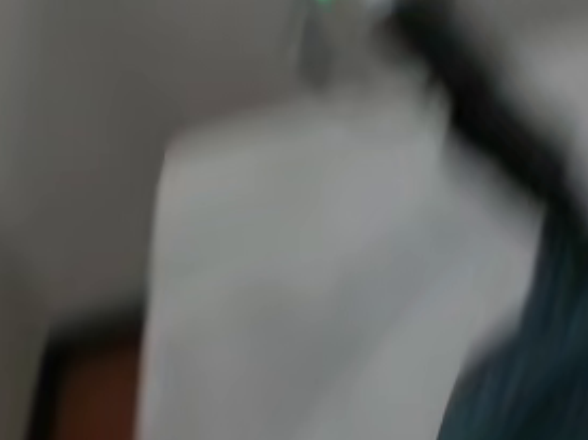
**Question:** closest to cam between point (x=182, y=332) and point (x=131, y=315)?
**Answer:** It looks like point (x=182, y=332) is nearer.

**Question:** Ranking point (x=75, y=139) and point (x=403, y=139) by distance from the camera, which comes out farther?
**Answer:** Point (x=75, y=139) is the more distant one.

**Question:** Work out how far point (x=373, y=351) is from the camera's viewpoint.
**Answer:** Maybe 0.59 m.

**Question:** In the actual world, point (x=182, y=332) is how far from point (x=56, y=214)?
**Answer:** They're about 1.25 m apart.

